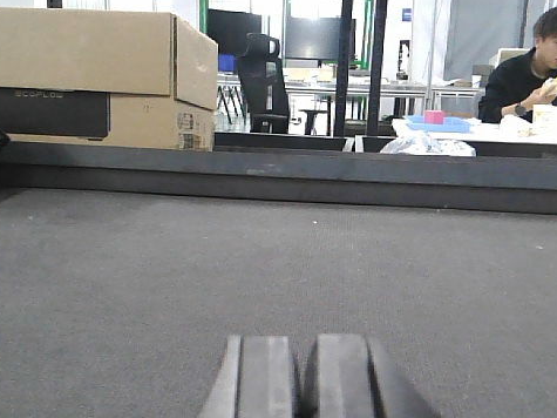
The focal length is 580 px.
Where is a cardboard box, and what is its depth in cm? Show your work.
Location: (109, 78)
Edge pixels: (68, 143), (73, 10)
Span in pixels = √((73 - 68)² + (143 - 10)²) = 133 px
Actual span ≈ 21.9 cm
Distance = focal length × actual span / span in pixels = 580 × 21.9 / 133 = 95.5 cm
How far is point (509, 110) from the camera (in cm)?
213.3
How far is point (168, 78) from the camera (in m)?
0.969
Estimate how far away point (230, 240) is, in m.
0.767
